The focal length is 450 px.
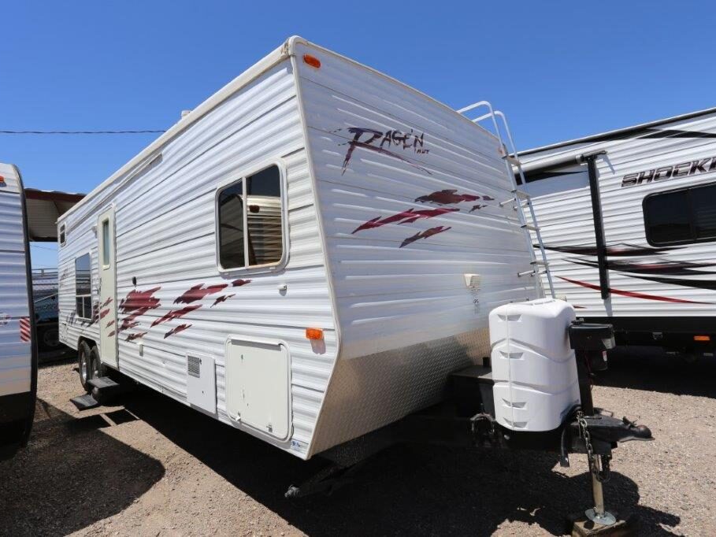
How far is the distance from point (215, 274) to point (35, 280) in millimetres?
11714

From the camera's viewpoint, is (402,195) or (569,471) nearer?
(402,195)

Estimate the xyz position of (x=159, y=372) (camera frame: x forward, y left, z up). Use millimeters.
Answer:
(4275, 1912, -1003)

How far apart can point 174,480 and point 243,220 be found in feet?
8.24

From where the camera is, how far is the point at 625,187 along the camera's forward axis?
6.17 meters

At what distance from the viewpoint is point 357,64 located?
2.98 meters

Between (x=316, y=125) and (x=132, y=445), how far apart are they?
4.15m

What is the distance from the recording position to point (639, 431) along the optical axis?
2499mm

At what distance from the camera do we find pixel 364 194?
110 inches

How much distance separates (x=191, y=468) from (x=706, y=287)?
615cm

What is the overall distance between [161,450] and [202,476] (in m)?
0.91

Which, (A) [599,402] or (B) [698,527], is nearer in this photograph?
(B) [698,527]

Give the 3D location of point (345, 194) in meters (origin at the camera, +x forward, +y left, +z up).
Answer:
(2.67, 0.08, 0.44)

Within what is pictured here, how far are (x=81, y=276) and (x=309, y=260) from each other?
223 inches

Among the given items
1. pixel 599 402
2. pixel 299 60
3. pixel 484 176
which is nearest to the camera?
pixel 299 60

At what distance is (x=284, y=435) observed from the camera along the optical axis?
8.95 ft

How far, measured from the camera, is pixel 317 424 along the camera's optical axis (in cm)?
254

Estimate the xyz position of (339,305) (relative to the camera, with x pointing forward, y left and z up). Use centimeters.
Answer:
(246, 10, -20)

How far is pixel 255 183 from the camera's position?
302cm

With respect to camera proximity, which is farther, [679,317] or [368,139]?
[679,317]

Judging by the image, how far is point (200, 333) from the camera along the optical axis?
3600 mm

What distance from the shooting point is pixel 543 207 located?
6906mm

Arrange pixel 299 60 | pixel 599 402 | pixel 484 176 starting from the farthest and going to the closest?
pixel 599 402
pixel 484 176
pixel 299 60
